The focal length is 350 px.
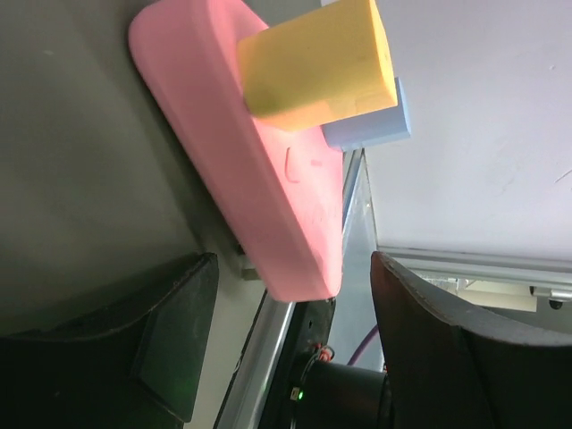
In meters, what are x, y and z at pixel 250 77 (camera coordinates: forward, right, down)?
(0.108, -0.012, -0.043)

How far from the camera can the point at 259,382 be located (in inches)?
8.41

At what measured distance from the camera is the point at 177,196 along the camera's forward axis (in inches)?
5.34

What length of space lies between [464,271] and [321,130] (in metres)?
0.455

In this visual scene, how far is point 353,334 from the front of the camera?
1.397 feet

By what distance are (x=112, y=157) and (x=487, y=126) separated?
0.392 metres

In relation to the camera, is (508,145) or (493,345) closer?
(493,345)

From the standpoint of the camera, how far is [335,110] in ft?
0.369

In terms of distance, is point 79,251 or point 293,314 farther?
point 293,314

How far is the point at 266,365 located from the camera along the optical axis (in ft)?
0.717

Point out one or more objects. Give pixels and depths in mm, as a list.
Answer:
- pink socket (259,179): 126 mm
- yellow plug (313,63): 100 mm

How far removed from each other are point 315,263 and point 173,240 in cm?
5.9

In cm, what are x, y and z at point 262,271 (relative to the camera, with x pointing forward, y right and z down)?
(15.9, -1.3, 2.6)

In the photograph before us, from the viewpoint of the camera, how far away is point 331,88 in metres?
0.101

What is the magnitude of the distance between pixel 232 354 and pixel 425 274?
0.474 metres

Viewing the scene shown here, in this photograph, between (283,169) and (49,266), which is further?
(283,169)

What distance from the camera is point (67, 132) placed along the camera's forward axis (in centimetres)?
9.3

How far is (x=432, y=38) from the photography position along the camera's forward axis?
326mm
